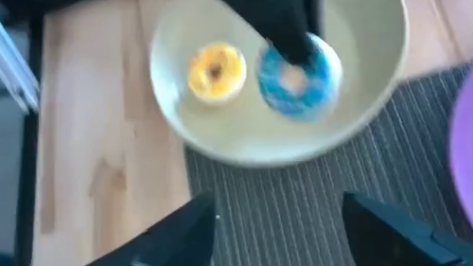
Prompt: gripper aperture needed for the yellow donut at column 217, row 68? (Unit: centimeters) Roughly is fine.
Response: 5 cm

